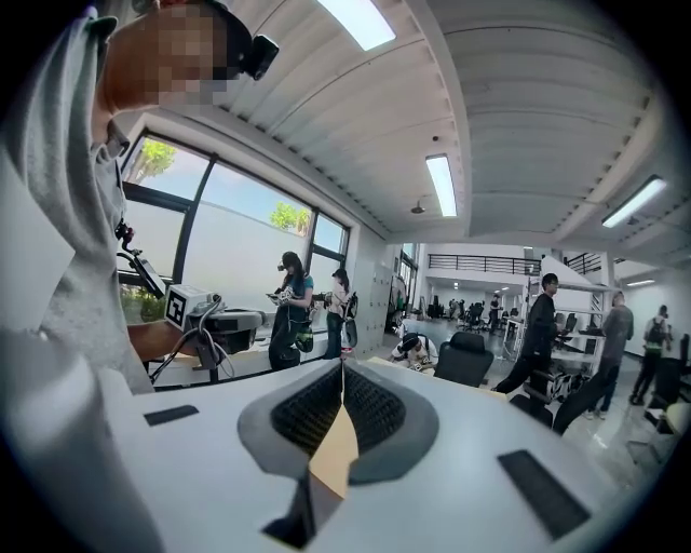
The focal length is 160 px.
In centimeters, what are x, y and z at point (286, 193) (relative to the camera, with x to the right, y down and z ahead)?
(-83.9, -123.2, 216.3)

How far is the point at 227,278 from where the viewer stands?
1.74 meters

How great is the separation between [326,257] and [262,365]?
2.01 metres

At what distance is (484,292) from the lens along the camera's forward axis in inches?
184.72

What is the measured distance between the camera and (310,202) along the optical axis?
8.030ft

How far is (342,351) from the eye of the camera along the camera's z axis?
8.671 feet

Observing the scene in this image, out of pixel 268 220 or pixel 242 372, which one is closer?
pixel 242 372

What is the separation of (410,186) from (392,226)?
156.9cm

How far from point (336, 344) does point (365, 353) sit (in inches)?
31.23

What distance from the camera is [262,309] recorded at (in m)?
2.15

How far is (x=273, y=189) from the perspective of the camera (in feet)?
6.62

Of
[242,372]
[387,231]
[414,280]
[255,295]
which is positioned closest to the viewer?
[242,372]

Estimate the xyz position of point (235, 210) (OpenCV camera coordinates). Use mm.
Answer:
(-1327, -837, 1710)

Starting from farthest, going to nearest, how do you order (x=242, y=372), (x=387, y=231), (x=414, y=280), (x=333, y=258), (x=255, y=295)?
(x=414, y=280)
(x=387, y=231)
(x=333, y=258)
(x=255, y=295)
(x=242, y=372)

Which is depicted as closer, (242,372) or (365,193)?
(242,372)

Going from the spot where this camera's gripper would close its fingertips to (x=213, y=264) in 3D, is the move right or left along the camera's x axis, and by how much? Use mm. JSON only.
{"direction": "left", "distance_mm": 1509}

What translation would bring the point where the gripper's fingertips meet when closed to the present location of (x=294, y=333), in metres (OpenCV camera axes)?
(-0.503, 0.510, 1.482)

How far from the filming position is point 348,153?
170.0cm

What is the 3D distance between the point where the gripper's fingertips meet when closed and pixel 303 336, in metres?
1.96

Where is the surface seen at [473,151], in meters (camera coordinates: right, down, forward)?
(1.358, -1.330, 1.190)

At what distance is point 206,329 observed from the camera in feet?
0.71

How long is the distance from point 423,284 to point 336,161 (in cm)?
460.9

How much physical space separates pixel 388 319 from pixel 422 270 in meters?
2.19

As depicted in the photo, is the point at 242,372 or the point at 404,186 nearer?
the point at 242,372

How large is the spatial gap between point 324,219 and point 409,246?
3220 mm

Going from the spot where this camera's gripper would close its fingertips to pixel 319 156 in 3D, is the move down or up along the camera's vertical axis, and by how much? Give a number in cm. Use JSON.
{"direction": "up", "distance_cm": 160.7}

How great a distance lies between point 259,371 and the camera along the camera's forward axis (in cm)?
170.8
